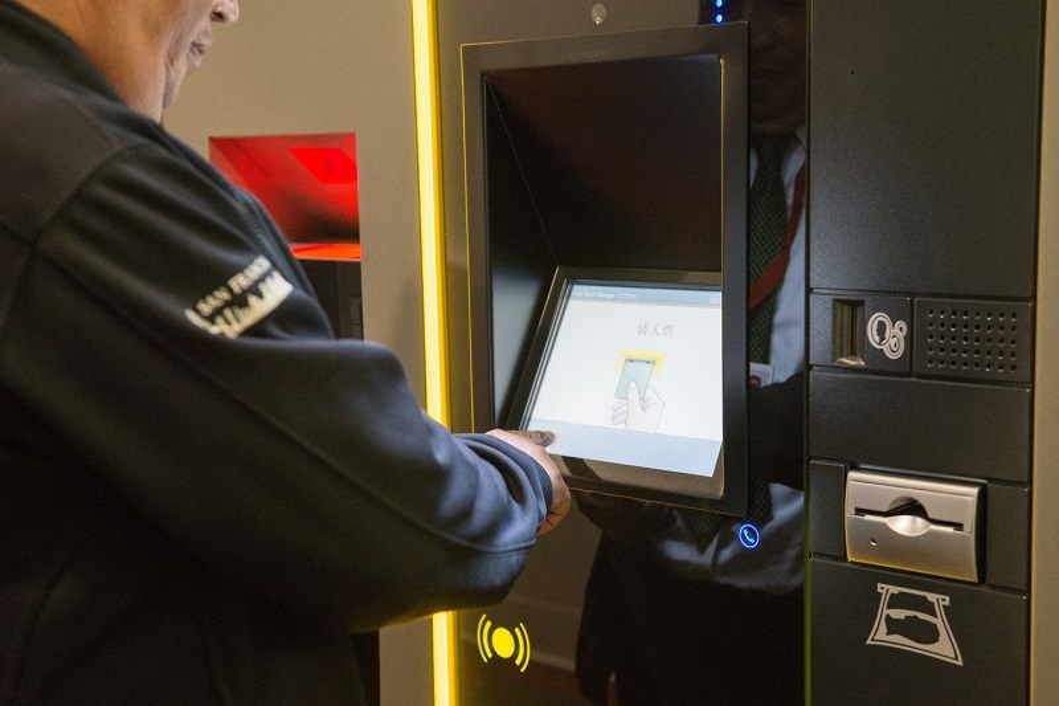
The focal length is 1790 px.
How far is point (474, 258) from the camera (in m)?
1.75
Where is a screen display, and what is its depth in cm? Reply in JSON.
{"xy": [634, 378], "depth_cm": 169.1}
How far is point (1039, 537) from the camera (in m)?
1.46
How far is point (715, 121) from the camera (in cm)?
160.3
